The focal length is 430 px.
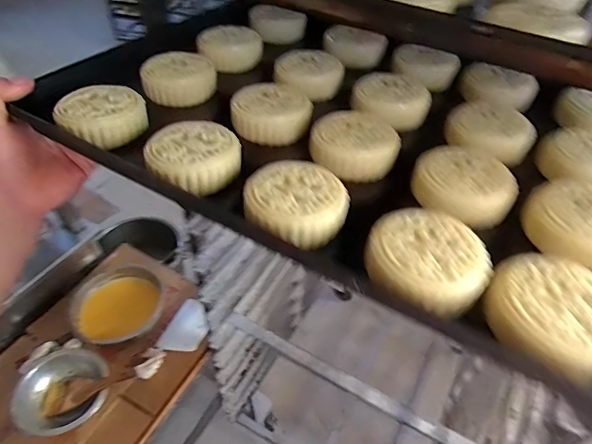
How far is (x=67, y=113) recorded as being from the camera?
349 mm

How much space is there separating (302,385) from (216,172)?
48.95 inches

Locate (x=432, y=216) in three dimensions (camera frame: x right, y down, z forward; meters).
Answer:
(0.091, -0.004, 0.285)

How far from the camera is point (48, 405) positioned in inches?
36.24

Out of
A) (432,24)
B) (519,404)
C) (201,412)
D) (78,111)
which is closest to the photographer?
(432,24)

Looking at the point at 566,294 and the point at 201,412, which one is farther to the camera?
the point at 201,412

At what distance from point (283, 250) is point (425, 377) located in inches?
61.14

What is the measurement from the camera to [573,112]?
16.51 inches

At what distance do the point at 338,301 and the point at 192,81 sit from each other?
1438 millimetres

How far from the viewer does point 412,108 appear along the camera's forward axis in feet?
1.32

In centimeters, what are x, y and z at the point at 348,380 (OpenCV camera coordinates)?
(9.8, 29.9, 80.4)

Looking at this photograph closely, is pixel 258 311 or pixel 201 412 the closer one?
pixel 258 311

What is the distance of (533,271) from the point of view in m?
0.25

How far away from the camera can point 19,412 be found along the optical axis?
919 mm

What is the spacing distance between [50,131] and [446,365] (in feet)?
5.20

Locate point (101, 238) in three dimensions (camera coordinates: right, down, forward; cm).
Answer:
(-72.1, 6.3, 158.0)

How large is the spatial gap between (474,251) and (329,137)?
5.86 inches

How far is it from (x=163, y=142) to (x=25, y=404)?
0.90 metres

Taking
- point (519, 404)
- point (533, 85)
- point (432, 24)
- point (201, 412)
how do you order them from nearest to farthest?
1. point (432, 24)
2. point (533, 85)
3. point (519, 404)
4. point (201, 412)

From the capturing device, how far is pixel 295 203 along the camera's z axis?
0.29 meters

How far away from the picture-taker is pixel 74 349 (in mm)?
1018

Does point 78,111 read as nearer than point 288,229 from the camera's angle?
No

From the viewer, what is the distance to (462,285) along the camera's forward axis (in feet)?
0.80
